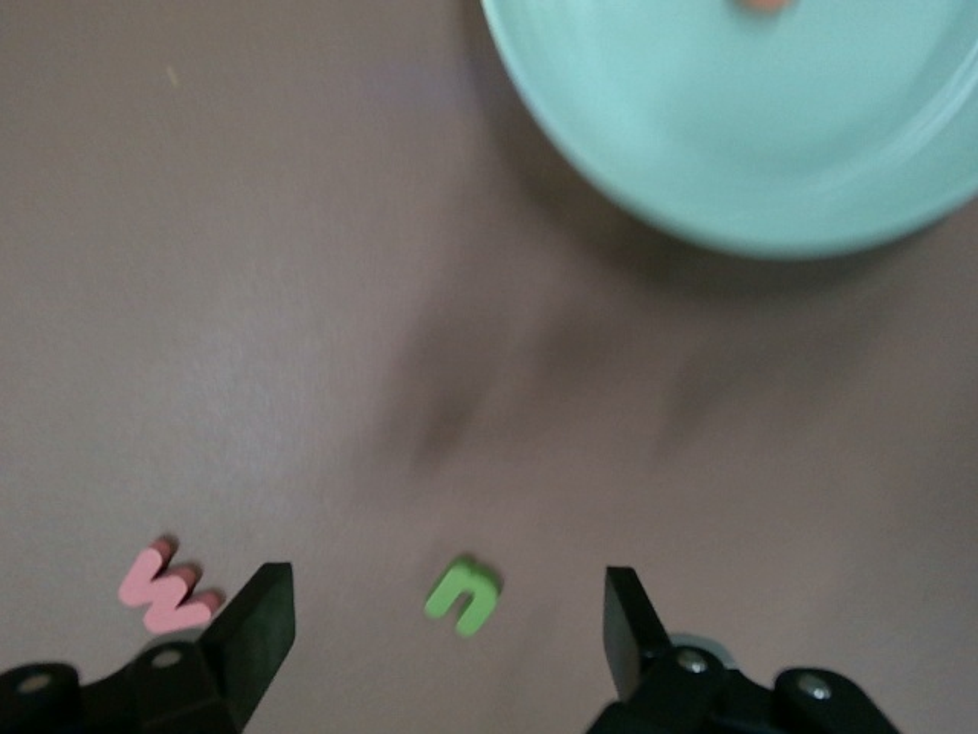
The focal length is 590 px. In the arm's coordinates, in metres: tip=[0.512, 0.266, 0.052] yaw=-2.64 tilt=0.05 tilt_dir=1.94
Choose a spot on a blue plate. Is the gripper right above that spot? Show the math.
Blue plate: at (806, 130)
Spot straight below the gripper: (463, 501)
Error right in the image ≈ 0.118 m
Error up in the image ≈ 0.129 m
Image right, in the arm's axes = (cos(yaw), sin(yaw)) = (cos(-2.64), sin(-2.64)) = (-0.877, -0.481)
Image up, in the arm's axes = (-sin(yaw), cos(yaw)) = (0.481, -0.877)
Move = error right × image right + error up × image up = 0.118 × (-0.877, -0.481) + 0.129 × (0.481, -0.877) = (-0.041, -0.170) m
Goal = tip + move = (0.512, 0.266) + (-0.041, -0.170) = (0.471, 0.096) m
Distance to move = √((-0.041)² + (-0.170)²) = 0.175 m
Lined up (within 0.02 m)? 0.175 ≥ 0.02, so no
